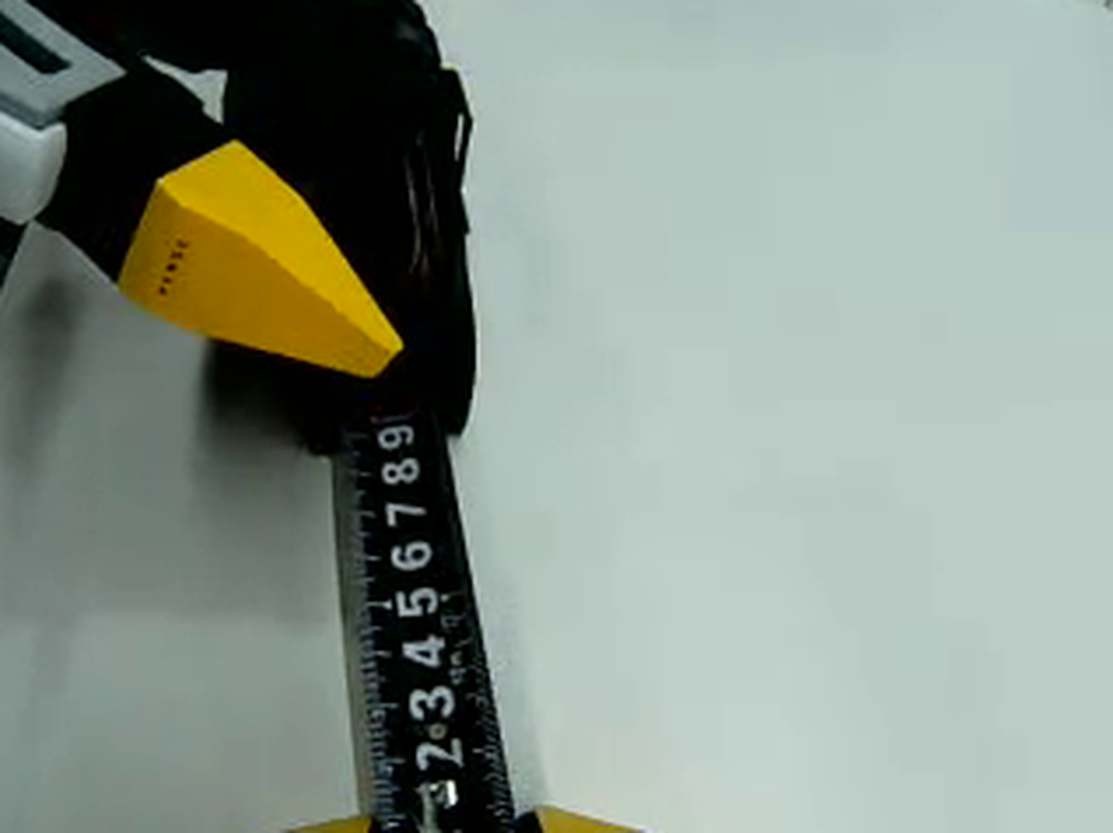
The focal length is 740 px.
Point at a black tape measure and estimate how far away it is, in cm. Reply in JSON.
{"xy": [439, 799], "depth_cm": 11.1}
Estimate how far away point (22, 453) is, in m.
0.184
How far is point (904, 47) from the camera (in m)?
0.275
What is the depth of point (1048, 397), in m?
0.168
